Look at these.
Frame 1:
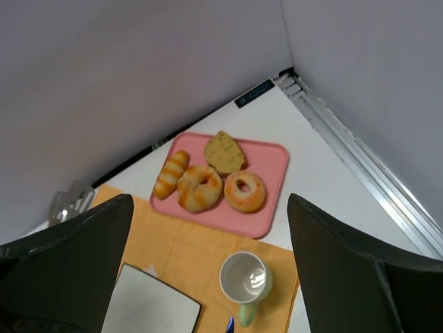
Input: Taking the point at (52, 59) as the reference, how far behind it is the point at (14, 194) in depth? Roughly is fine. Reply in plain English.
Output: The difference in camera distance, the point at (14, 194) minus the point at (52, 59), is 21 centimetres.
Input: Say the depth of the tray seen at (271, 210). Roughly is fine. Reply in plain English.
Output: From the viewpoint of this photo, the tray seen at (271, 210) is 62 centimetres away.
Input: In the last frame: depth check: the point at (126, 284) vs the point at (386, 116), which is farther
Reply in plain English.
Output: For the point at (126, 284) versus the point at (386, 116), the deeper object is the point at (126, 284).
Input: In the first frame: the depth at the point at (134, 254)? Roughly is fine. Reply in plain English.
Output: Seen from the camera, the point at (134, 254) lies at a depth of 69 centimetres.
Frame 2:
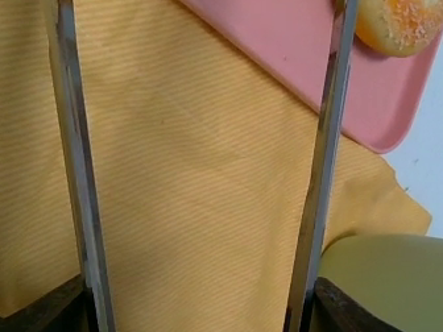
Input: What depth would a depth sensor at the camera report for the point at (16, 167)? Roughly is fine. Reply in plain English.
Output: The camera sees the point at (16, 167) at a depth of 18 centimetres.
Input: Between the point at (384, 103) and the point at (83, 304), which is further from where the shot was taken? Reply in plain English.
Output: Of the two, the point at (83, 304) and the point at (384, 103), the farther is the point at (384, 103).
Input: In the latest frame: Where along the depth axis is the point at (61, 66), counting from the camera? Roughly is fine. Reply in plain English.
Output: The distance between the lens and the point at (61, 66) is 16 centimetres.
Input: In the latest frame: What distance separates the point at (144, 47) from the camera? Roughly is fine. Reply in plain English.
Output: Measured from the camera, the point at (144, 47) is 21 centimetres away.
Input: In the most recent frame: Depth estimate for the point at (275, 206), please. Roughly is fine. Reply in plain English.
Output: The range from the camera to the point at (275, 206) is 27 centimetres.
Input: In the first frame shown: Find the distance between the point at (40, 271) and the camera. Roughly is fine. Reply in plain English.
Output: The point at (40, 271) has a depth from the camera of 7 centimetres.
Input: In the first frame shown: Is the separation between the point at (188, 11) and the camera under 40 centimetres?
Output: Nope.
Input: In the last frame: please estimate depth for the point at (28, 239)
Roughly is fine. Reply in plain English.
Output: The point at (28, 239) is at a depth of 19 centimetres.
